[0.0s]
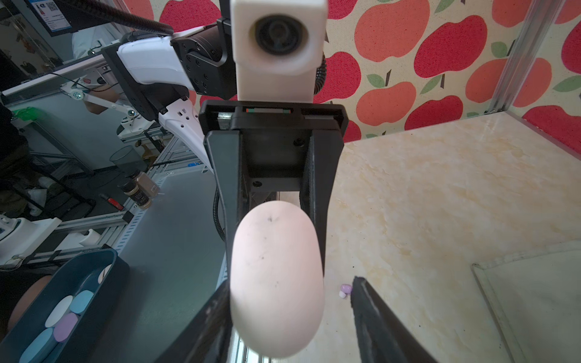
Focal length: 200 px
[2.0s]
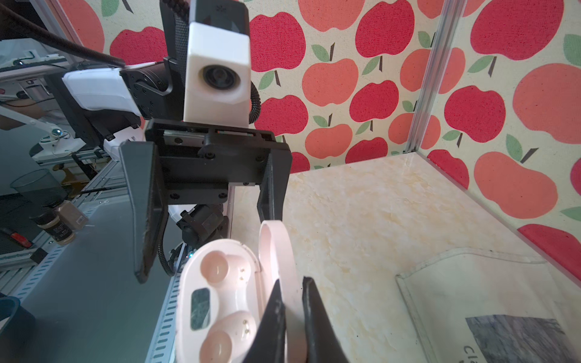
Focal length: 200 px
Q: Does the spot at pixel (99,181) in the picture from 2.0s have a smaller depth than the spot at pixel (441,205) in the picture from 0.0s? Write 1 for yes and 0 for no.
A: 0
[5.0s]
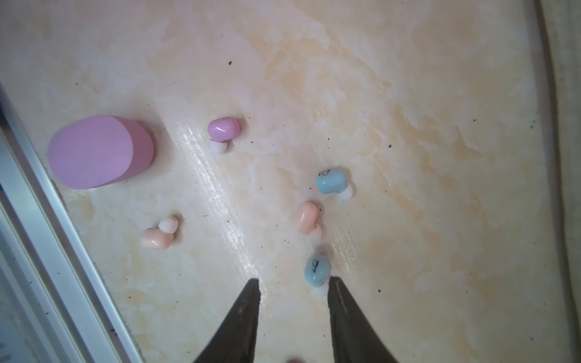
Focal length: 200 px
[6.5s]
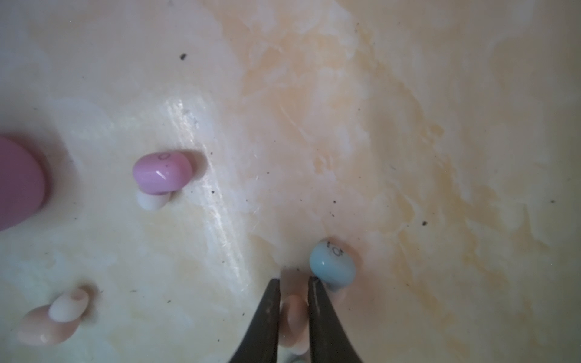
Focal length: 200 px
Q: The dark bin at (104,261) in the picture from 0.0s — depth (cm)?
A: 53.1 cm
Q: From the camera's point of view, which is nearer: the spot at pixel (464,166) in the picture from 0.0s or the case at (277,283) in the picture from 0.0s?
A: The case at (277,283) in the picture from 0.0s
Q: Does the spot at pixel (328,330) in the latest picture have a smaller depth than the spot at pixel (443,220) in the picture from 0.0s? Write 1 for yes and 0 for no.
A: 1
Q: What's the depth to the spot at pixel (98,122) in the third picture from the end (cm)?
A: 32.7 cm
